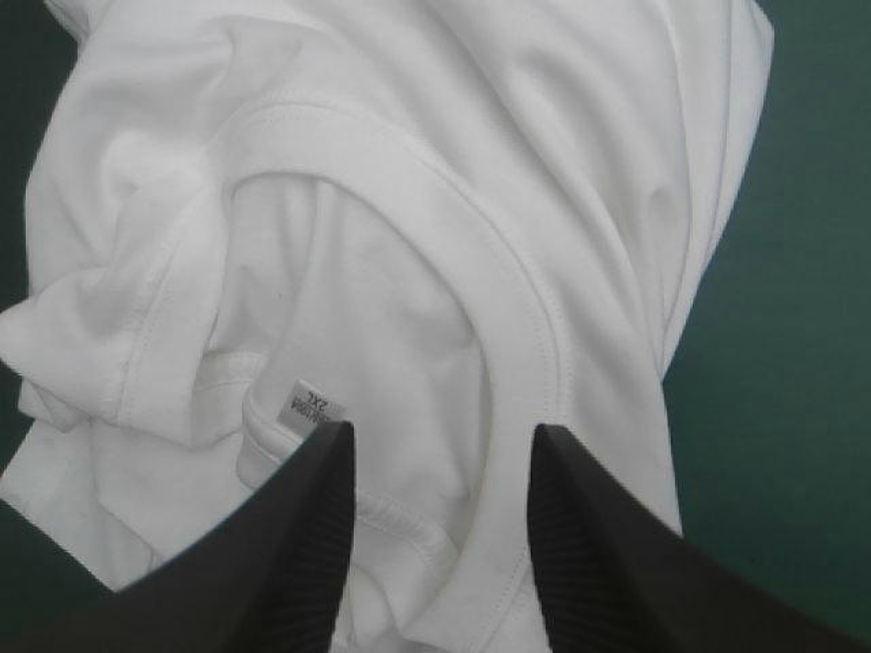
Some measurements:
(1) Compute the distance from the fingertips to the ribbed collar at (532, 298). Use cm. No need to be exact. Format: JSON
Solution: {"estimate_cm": 7}
